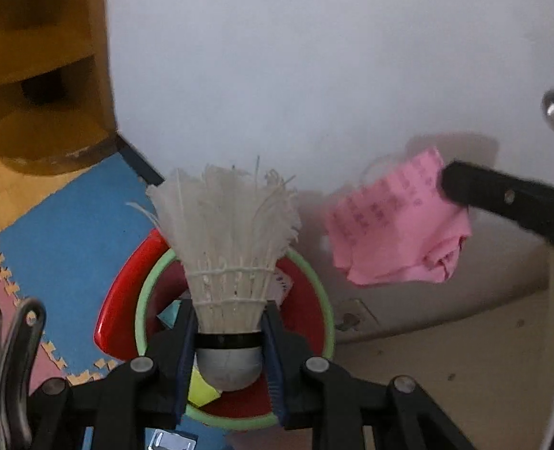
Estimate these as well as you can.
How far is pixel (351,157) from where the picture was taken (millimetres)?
Around 317 millimetres.
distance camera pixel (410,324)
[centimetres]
Around 40 centimetres.
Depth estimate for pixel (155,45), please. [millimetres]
Around 409 millimetres.
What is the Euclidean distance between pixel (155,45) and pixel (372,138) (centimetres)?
Around 40 centimetres.
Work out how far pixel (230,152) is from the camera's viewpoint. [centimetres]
Around 47 centimetres.
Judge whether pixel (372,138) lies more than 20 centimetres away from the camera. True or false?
True.
